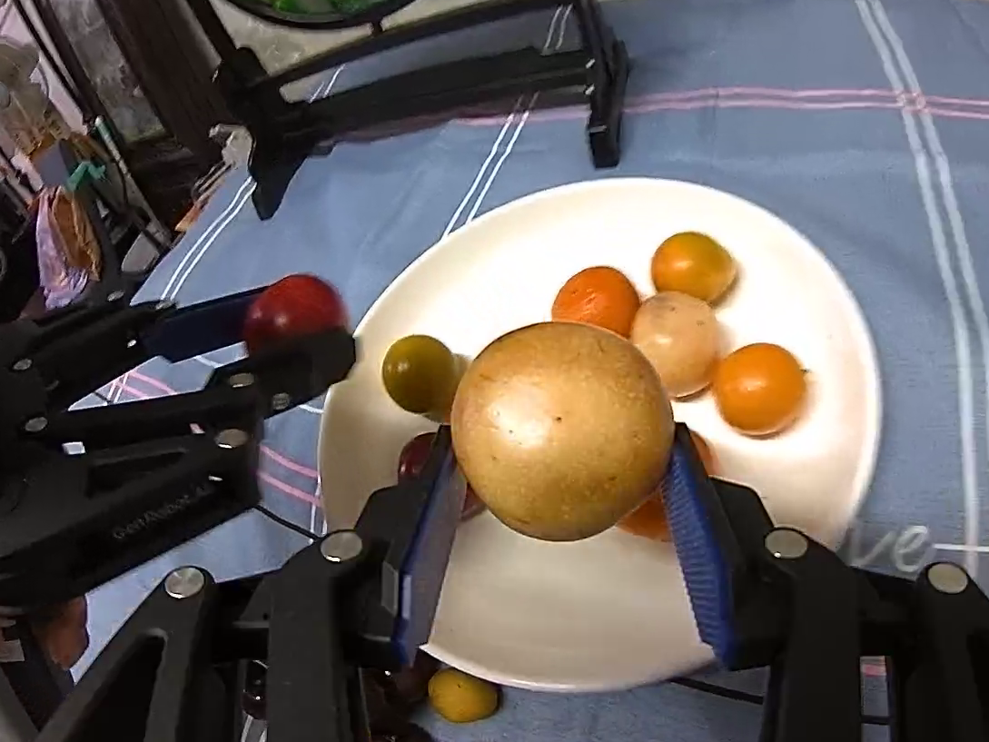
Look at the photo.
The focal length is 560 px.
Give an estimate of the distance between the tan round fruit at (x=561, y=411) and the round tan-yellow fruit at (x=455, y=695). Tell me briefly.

About 15.8 cm, straight-line.

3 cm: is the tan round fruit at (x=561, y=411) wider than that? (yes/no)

Yes.

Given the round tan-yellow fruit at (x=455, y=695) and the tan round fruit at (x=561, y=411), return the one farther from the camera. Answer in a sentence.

The farther one is the round tan-yellow fruit.

